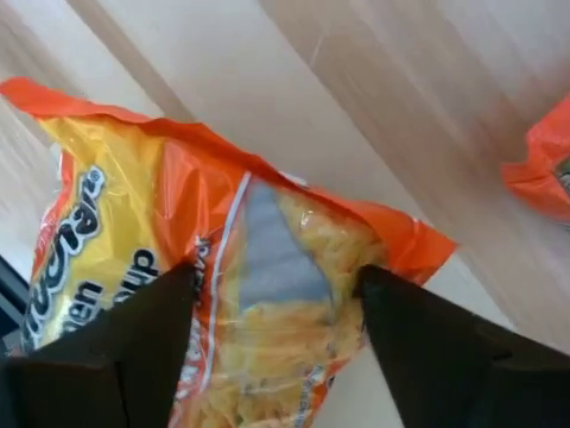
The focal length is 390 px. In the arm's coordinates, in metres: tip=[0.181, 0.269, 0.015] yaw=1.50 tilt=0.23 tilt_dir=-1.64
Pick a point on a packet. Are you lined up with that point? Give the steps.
Packet: at (215, 285)
Where the gripper would land: (277, 282)
Gap right in the image: about -0.014 m
Gap up in the image: about 0.007 m
Image right, in the arm's axes = (cos(yaw), sin(yaw)) = (cos(1.50), sin(1.50)) = (0.071, 0.997)
Image up, in the arm's axes = (-sin(yaw), cos(yaw)) = (-0.997, 0.071)
Move = gap right * image right + gap up * image up = -0.014 * (0.071, 0.997) + 0.007 * (-0.997, 0.071) = (-0.008, -0.013) m
New position = tip + move = (0.181, 0.269) + (-0.008, -0.013) = (0.173, 0.256) m
Distance to move = sqrt((-0.008)^2 + (-0.013)^2) = 0.015 m
Lined up (within 0.02 m)? 0.015 < 0.02, so yes
